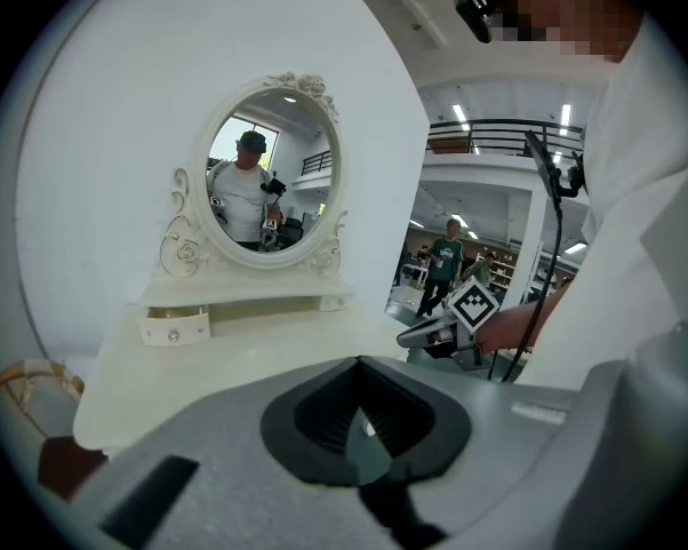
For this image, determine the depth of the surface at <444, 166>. 253.6 cm
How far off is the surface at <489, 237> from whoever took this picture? 462.1 cm
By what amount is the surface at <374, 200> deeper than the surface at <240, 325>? 37.9 cm
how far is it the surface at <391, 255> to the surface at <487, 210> 419.9 cm
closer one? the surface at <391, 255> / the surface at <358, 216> The surface at <358, 216>
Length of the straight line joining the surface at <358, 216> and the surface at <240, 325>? 66.4 cm
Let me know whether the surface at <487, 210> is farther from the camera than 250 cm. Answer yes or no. Yes
